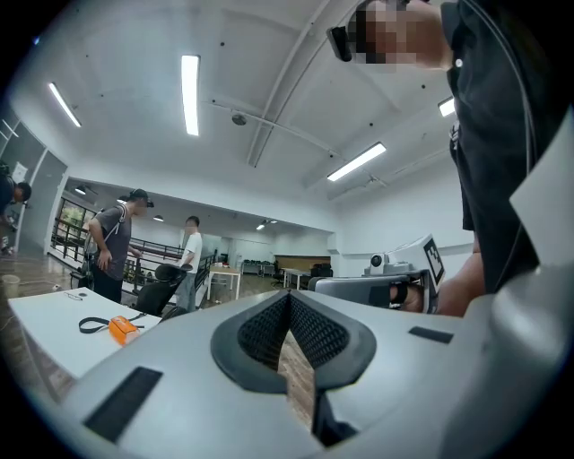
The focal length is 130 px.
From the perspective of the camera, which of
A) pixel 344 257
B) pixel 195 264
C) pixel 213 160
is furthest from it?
pixel 344 257

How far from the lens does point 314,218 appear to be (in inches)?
148.58

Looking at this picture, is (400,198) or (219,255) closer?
(400,198)

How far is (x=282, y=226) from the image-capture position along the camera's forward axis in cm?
610.6

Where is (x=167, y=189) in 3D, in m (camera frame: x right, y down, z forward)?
(-2.562, -0.762, 2.281)

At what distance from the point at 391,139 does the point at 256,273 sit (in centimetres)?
688.5

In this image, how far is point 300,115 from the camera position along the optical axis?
6.238 ft

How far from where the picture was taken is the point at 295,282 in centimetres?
579.1

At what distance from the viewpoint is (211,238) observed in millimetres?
5376

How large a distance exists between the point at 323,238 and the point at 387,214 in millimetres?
2342

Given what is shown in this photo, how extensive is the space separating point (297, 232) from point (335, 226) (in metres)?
2.437

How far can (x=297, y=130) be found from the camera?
7.232ft

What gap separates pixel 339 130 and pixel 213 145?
2.749 meters

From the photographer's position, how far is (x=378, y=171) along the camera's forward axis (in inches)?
103.29

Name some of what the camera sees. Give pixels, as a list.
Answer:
- railing [158, 248]

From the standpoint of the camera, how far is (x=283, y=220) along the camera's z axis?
3.341 metres

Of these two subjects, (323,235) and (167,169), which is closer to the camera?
(167,169)

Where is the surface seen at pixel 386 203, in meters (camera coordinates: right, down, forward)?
(2.346, -0.503, 2.766)
